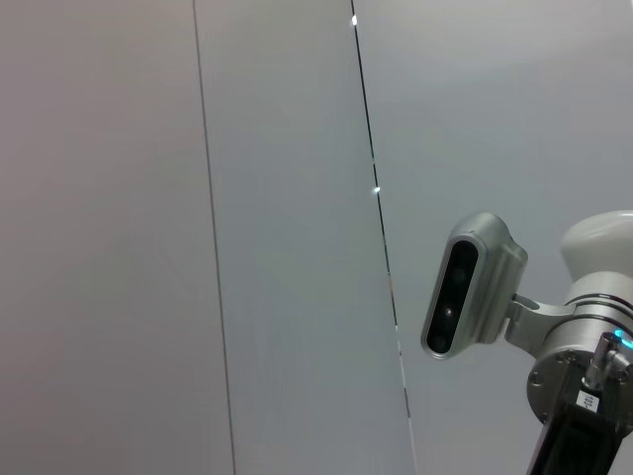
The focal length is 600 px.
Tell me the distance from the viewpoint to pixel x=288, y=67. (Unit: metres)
Maybe 0.777 metres.
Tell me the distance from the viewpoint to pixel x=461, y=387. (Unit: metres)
Maybe 0.856 metres.
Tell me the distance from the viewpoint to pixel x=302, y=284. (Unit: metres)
Maybe 0.719 metres.
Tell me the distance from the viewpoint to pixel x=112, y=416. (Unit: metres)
Maybe 0.463 metres.
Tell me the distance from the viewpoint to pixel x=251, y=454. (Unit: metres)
Maybe 0.593 metres.
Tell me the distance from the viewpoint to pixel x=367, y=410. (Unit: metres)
Maybe 0.800 metres.
